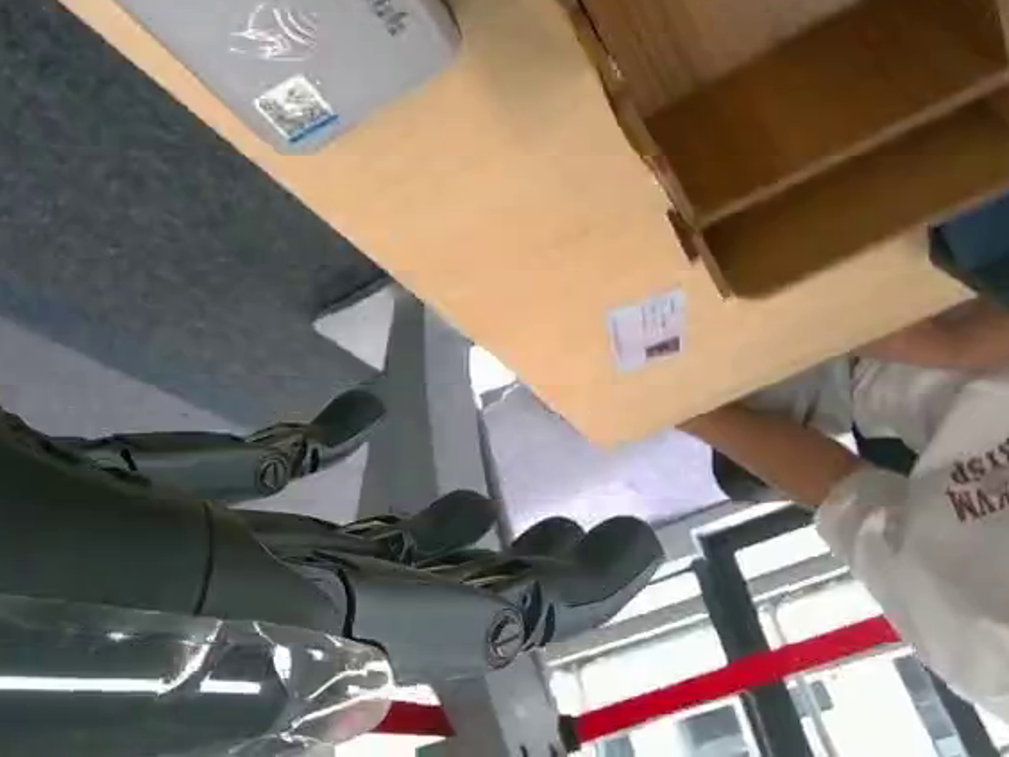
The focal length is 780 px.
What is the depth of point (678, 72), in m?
0.261
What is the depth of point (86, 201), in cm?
120.5
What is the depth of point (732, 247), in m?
0.261
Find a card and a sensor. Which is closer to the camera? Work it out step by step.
Card: pixel (648, 330), depth ~ 54.4 cm
Sensor: pixel (276, 15), depth ~ 25.6 cm
Depths: 25.6 < 54.4
Answer: sensor
